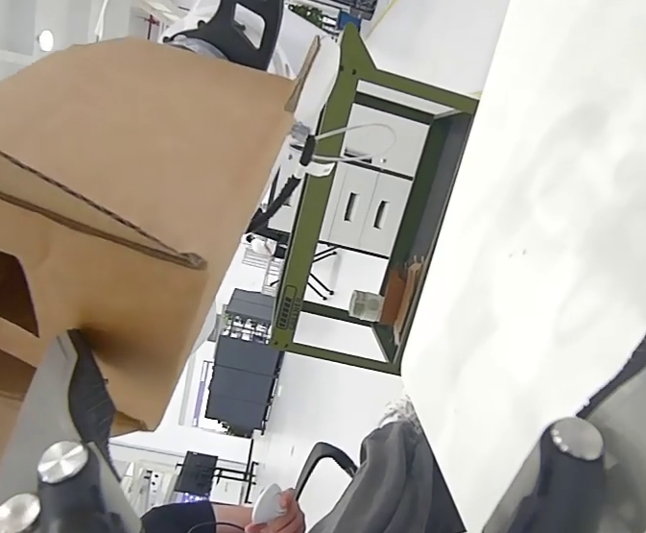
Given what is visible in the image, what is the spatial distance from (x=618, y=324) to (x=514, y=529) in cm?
26.6

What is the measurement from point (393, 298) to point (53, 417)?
40.09 inches

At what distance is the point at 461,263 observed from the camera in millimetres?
528

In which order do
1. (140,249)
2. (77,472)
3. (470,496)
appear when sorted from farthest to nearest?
(470,496)
(140,249)
(77,472)

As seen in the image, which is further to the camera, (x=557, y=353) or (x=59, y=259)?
(x=557, y=353)

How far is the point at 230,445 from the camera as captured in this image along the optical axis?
4380 mm

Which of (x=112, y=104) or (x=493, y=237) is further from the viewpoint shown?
(x=493, y=237)

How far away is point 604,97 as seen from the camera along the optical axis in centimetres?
33.2

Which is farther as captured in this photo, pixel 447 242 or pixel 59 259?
pixel 447 242

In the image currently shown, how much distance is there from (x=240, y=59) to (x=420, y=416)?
454mm

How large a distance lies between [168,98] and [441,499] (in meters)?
0.621

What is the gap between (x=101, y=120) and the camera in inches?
5.14

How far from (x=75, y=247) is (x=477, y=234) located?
45.9 centimetres

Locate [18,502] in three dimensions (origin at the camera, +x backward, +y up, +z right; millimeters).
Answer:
(-73, -39, -50)

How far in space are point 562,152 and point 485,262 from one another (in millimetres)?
137

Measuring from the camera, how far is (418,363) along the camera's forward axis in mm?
599

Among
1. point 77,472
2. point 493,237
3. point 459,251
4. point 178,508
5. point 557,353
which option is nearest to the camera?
point 77,472

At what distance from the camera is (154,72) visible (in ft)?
0.514

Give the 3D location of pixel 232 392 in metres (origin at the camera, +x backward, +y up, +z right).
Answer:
(-4.205, -1.139, -0.829)

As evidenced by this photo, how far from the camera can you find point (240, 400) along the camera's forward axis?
420.1 cm

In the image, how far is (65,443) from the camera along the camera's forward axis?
0.080 meters

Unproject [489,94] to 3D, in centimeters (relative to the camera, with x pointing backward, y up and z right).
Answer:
(-53.3, 20.5, 19.6)

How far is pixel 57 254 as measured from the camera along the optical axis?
10.1 centimetres
